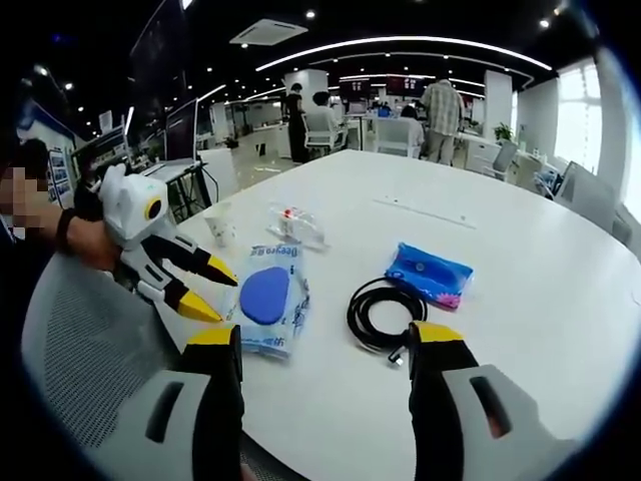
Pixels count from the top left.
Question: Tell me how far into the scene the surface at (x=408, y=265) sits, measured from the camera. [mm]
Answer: 310

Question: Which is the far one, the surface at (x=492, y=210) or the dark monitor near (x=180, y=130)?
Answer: dark monitor near (x=180, y=130)

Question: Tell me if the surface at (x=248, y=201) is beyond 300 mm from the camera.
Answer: yep

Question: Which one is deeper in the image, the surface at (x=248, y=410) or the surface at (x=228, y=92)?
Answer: surface at (x=228, y=92)

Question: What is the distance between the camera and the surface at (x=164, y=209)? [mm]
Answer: 180

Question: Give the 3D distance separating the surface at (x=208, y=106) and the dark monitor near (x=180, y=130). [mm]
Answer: 5814

